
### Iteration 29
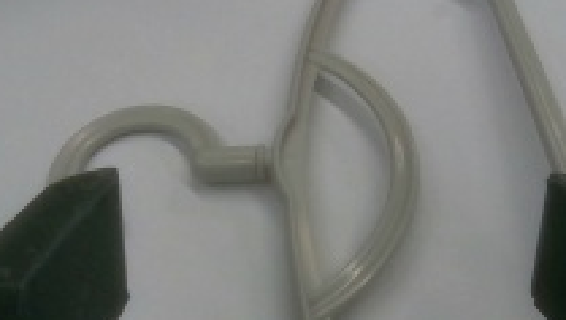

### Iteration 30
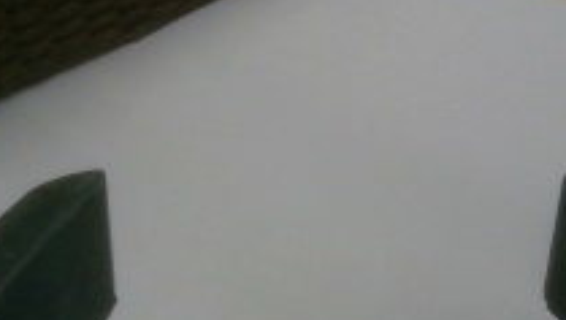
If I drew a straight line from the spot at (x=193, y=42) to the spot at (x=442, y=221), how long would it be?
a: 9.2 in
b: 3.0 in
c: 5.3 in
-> a
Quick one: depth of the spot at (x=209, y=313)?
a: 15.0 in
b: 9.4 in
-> b
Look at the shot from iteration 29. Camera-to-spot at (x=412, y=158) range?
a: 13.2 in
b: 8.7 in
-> b
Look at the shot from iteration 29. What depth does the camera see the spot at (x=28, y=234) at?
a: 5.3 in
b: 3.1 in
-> b
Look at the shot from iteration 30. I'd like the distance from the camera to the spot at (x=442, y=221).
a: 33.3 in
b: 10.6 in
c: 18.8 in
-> b
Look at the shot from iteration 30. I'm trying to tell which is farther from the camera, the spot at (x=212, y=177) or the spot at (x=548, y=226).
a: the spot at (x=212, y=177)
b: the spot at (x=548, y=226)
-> a
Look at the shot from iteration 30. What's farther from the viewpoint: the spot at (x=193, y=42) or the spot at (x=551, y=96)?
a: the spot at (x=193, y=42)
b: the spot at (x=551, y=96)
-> a
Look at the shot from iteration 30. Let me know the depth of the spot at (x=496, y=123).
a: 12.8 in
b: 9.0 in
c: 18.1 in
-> a
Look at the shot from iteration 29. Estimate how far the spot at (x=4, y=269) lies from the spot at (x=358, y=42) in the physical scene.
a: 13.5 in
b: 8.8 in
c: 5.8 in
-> b
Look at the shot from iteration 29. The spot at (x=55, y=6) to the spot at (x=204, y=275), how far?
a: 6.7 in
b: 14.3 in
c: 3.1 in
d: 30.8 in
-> a
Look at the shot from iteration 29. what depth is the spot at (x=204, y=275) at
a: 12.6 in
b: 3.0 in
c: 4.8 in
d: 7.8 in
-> d
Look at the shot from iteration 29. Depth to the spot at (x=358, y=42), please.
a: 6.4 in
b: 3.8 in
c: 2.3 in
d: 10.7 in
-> d
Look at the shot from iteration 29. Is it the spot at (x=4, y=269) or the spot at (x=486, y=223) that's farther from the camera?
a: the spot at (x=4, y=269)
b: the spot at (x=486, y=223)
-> b
